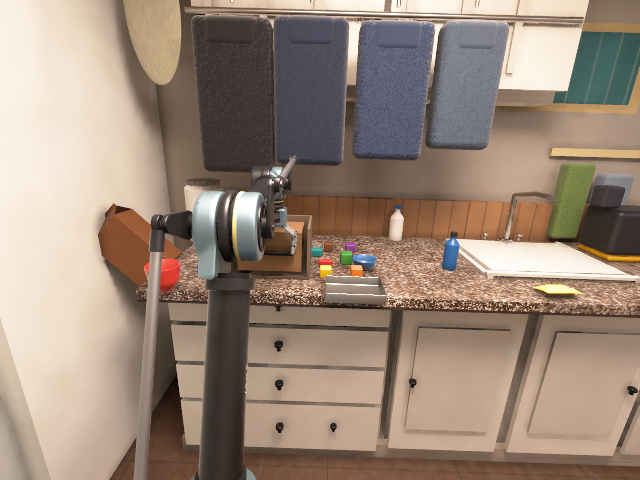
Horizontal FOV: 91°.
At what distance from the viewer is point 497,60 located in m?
1.148

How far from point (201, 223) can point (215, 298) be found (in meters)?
0.116

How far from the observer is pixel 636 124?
5.387ft

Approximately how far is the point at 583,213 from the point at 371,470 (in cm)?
170.6

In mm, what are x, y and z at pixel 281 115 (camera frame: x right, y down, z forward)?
(-149, -483, 1215)

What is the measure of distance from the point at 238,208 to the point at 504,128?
67.18 inches

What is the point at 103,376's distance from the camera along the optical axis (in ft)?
4.240

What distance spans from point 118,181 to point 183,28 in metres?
0.835

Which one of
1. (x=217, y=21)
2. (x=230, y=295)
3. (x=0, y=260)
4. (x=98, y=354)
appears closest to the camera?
(x=230, y=295)

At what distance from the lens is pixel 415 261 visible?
1390 mm

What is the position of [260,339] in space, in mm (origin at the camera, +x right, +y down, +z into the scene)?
(-241, 402, 1267)

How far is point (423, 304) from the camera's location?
1.059m

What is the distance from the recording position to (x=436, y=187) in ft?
5.754

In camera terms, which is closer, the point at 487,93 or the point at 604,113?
the point at 487,93

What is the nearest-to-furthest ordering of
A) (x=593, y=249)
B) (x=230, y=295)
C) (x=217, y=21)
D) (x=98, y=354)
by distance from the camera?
(x=230, y=295)
(x=217, y=21)
(x=98, y=354)
(x=593, y=249)

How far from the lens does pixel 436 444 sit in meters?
1.418

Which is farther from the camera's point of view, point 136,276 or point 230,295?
point 136,276

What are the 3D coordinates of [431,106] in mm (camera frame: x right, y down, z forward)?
(441, -528, 1239)

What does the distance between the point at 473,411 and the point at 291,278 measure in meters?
0.983

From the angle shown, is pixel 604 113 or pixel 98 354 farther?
pixel 604 113

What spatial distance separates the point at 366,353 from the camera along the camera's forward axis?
1279 millimetres

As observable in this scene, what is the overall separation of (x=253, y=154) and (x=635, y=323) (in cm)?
164.7

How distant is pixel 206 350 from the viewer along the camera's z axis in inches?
18.89
